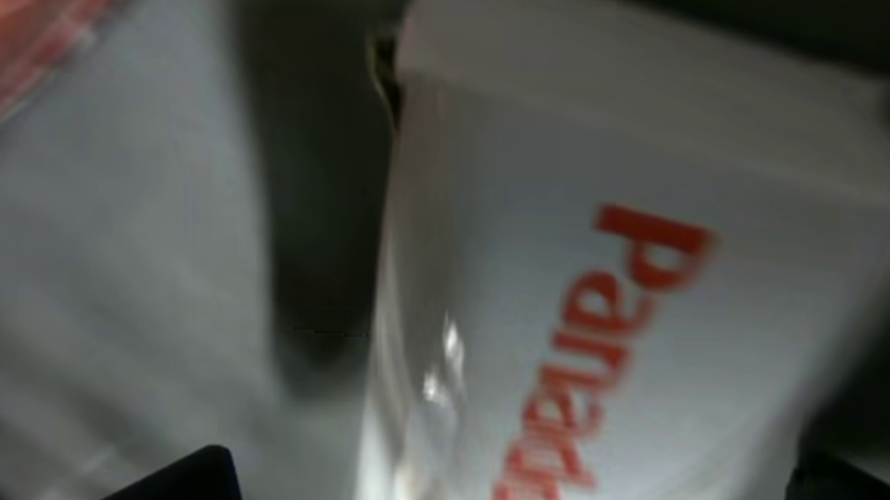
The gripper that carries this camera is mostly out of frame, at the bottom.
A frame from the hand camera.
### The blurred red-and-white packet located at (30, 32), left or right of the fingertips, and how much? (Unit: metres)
Left by 0.047 metres

